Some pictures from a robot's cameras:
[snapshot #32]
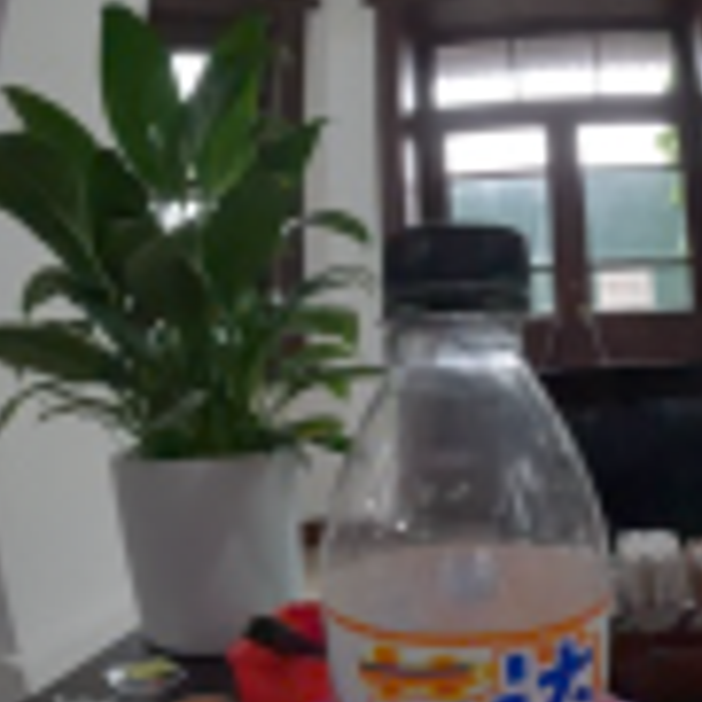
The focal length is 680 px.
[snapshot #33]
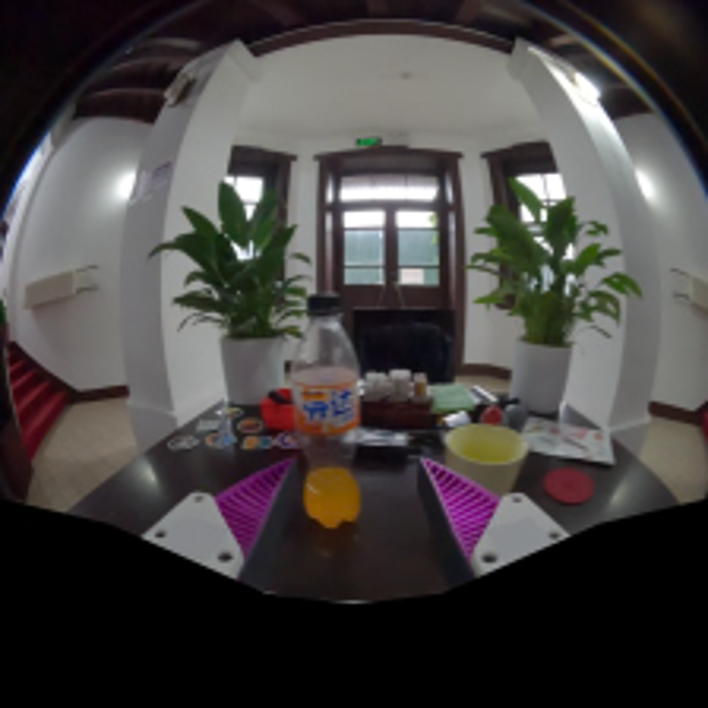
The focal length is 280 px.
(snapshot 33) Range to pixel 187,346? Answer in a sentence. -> I'd estimate 1.11 meters.
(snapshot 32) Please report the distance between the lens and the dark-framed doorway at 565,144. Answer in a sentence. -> Its depth is about 3.27 meters.
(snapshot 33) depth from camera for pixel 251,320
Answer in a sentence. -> It's about 0.59 meters away.
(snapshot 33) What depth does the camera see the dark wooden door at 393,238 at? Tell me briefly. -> 3.29 meters from the camera.
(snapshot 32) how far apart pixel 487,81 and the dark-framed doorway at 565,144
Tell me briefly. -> About 0.56 meters.
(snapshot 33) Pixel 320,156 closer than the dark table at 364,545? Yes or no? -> no
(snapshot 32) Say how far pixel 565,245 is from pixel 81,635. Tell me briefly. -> Best guess: 2.87 meters.
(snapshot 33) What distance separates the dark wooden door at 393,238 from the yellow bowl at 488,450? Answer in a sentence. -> I get 3.39 meters.
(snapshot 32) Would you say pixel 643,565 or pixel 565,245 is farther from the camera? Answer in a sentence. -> Pixel 565,245 is further.
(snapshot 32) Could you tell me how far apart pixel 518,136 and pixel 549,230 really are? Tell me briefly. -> approx 0.53 meters
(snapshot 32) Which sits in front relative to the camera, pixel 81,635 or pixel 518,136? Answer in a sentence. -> Pixel 81,635 is closer to the camera.
